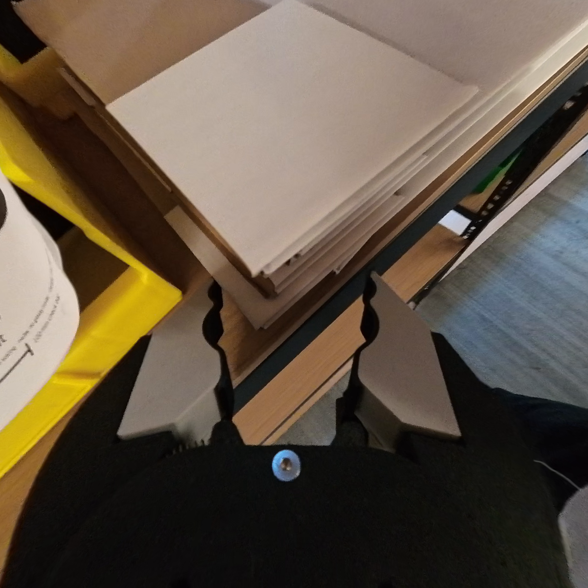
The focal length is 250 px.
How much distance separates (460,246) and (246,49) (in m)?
0.712

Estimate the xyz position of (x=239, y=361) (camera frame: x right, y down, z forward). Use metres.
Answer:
(-0.032, 0.040, 0.145)

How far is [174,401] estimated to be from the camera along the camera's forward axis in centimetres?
6.7

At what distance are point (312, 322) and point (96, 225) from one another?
122mm

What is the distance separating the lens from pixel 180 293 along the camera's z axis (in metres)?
0.137

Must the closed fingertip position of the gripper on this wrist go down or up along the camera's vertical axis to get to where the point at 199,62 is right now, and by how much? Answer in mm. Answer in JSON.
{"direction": "up", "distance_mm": 95}

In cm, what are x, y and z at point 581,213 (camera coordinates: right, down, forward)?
(144.3, -40.2, 124.0)

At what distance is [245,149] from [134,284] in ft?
0.259

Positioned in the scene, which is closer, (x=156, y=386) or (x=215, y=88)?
(x=156, y=386)

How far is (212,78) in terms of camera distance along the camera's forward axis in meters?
0.112

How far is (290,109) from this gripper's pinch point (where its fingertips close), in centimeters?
8.0

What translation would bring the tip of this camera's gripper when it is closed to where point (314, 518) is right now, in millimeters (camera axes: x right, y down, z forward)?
(4, 54, -109)

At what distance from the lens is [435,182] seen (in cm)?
15.5

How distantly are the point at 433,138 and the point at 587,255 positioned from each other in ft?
5.646

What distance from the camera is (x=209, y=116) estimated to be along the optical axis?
0.105 m

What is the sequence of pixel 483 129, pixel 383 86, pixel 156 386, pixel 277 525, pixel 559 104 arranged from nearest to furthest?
pixel 277 525, pixel 156 386, pixel 383 86, pixel 483 129, pixel 559 104

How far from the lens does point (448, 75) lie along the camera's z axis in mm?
103

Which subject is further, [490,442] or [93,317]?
[93,317]

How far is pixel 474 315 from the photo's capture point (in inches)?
47.05

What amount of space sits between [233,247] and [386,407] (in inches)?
2.60

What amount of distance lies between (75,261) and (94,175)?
88 millimetres

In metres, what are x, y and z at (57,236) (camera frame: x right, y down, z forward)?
(-0.181, -0.044, 0.188)

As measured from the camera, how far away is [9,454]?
0.122 meters

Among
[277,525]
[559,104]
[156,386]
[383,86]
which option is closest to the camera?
[277,525]

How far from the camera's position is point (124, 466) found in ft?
0.176

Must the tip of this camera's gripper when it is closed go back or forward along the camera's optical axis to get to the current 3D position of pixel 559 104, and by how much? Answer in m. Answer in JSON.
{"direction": "forward", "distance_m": 0.054}

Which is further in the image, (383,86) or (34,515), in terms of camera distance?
(383,86)
